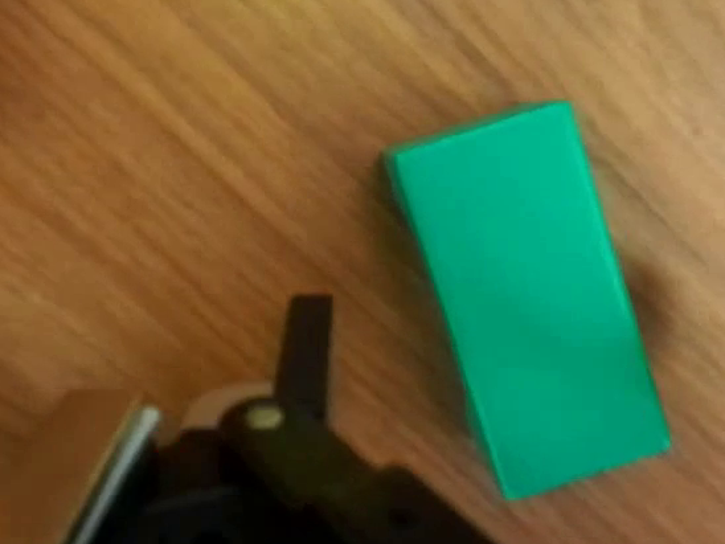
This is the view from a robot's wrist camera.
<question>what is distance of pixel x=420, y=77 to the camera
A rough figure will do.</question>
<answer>The camera is 188mm from pixel x=420, y=77.</answer>
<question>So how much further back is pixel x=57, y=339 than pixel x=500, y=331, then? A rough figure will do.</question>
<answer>It's 29mm deeper.</answer>
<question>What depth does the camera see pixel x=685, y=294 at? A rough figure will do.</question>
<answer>About 195mm.</answer>
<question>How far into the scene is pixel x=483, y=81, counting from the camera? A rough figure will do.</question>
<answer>The depth is 189mm.</answer>
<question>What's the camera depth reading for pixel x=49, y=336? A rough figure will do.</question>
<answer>Looks like 194mm.</answer>
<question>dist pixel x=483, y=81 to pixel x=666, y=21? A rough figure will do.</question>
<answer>Roughly 38mm in a straight line.</answer>
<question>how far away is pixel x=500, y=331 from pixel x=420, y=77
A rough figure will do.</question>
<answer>Best guess: 55mm.</answer>
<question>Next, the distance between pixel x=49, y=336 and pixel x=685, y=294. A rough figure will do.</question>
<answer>It comes to 127mm.</answer>
